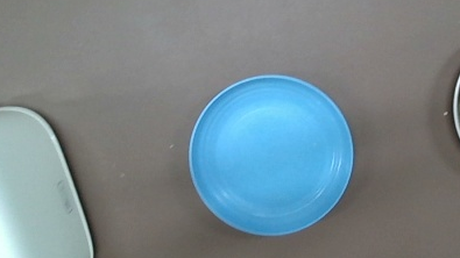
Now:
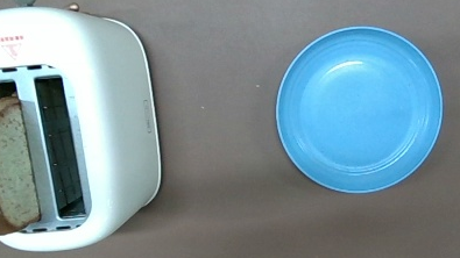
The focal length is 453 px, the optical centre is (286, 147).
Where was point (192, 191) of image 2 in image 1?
[127, 255]
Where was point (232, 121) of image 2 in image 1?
[153, 183]
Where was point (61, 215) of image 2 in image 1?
out of view
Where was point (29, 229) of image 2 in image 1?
out of view
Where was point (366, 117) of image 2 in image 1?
[281, 159]
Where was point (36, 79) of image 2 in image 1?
out of view
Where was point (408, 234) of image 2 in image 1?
out of view
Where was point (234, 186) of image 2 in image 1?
[167, 244]
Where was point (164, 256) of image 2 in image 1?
out of view
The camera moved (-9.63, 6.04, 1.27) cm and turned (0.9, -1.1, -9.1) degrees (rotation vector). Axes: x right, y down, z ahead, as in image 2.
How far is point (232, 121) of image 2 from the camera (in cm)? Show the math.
Same point in image 1: (153, 183)
Lens distortion: small
With the camera's turn undone = (153, 183) rotated by (-0.9, 1.1, 9.1) degrees = (158, 169)
Parallax in x = 158 - 232 = -74 px
Pixels from centre = 158 - 286 = -128 px
Depth = (focal length · move right - pixels from centre · move ahead) / parallax = (453 · (-9.63) - (-128) · 1.27) / (-74) = (-4362.39 - (-162.56)) / (-74) = -4199.83 / (-74) = 56.8 cm
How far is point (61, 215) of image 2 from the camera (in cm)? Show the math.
Same point in image 1: out of view, so can't triangulate
Depth by eye ≈ 42.0 cm
